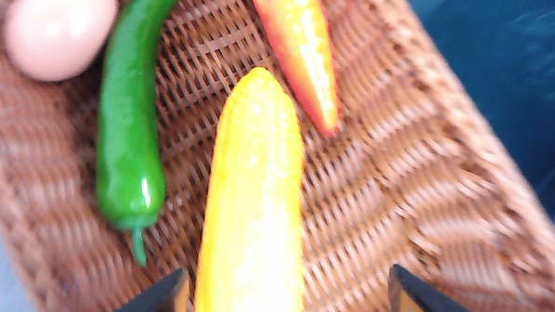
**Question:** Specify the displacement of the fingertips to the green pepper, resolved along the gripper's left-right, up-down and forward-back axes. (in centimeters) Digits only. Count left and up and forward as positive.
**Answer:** [7.9, 2.1, 9.2]

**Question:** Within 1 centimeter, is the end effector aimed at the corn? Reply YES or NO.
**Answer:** NO

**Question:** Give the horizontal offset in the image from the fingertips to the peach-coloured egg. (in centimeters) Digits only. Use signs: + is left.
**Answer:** 11.1

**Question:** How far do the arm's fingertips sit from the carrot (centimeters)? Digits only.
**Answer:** 13.5

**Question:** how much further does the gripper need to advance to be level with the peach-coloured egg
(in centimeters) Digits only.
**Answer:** 11.0

